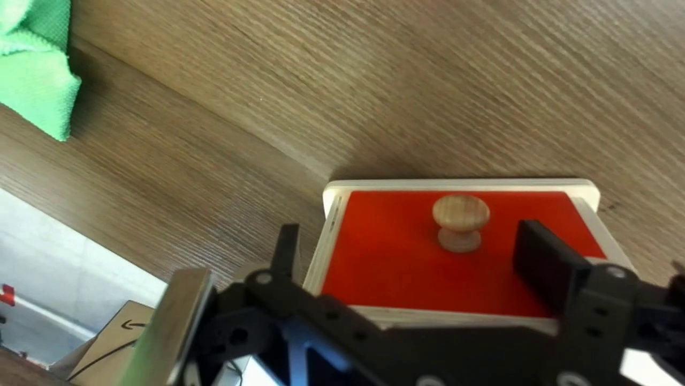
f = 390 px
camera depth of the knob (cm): 17.6
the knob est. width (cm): 2.1
